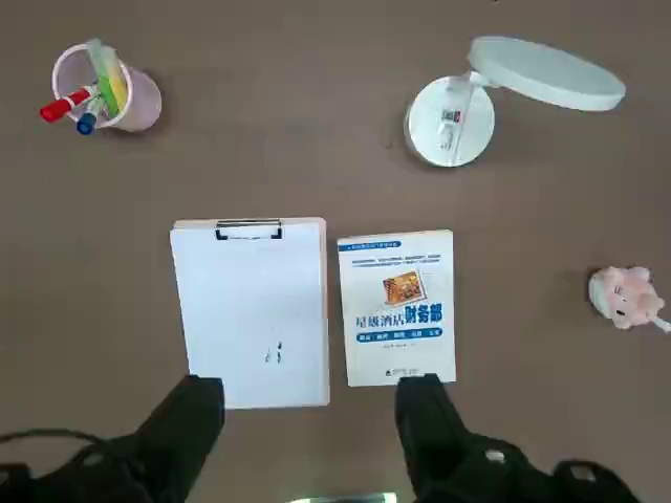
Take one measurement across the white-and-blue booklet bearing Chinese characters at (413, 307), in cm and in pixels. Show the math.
Real span ≈ 17.1 cm
Edges: (342, 312), (454, 305)
Span in pixels = √((454 − 342)² + (312 − 305)²) = 112 px
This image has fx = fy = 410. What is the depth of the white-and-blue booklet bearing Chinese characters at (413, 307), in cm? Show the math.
Depth = focal length × real span / span in pixels = 410 × 17.1 / 112 = 62.6 cm
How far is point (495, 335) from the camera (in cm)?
64.8
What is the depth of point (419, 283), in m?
0.608
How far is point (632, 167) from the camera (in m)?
0.596
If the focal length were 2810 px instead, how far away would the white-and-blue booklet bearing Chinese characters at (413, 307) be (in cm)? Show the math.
Depth = focal length × real span / span in pixels = 2810 × 17.1 / 112 = 429.0 cm
